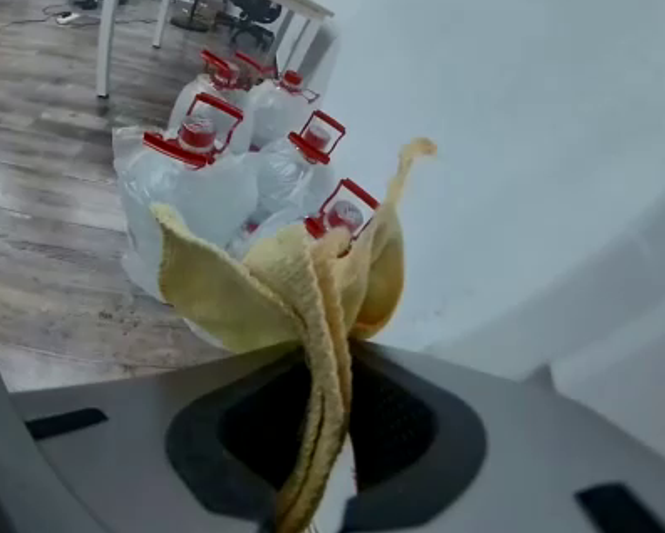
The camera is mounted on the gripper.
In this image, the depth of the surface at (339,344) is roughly 101 mm.
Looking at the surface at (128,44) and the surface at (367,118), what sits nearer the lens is the surface at (367,118).
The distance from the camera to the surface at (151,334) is 581 mm.
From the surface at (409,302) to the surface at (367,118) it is 499 mm.
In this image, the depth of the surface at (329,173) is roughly 555 mm.
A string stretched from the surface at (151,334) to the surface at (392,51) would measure 1004 mm.
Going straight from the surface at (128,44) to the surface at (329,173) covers 2014 mm.
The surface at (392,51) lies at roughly 543 mm from the camera.
